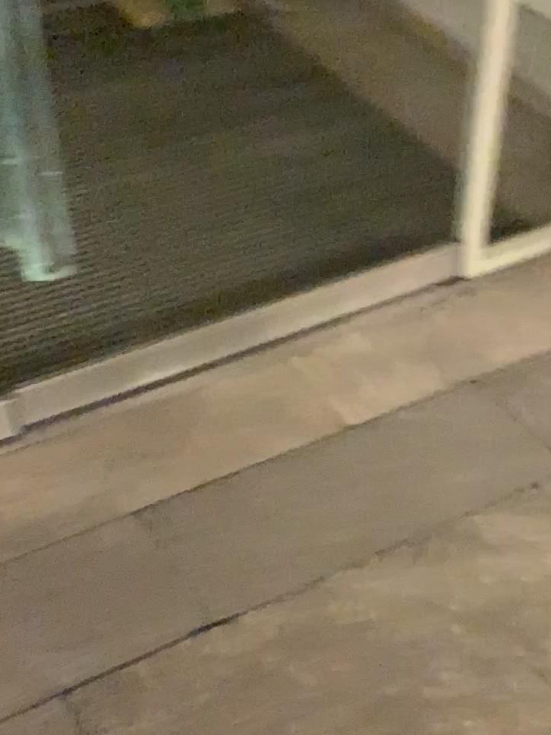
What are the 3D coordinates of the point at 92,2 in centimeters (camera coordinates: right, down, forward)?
(-70, -139, 469)

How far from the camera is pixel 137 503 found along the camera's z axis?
2570 millimetres

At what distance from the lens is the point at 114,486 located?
2.61 m

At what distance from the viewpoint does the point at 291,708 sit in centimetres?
215

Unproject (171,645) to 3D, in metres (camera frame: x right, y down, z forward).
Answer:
(-0.20, 0.53, 2.27)

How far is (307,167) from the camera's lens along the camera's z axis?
3701 millimetres

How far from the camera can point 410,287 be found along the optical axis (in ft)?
10.4

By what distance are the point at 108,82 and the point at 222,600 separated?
234 cm

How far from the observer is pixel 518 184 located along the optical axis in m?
3.60

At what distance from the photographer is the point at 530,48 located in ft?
12.6

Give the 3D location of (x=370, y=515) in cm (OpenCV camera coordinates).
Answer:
(20, 31, 253)

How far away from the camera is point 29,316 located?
3.11 meters

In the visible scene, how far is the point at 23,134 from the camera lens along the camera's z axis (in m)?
2.39

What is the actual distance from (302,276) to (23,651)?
1367mm

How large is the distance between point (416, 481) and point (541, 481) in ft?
0.91
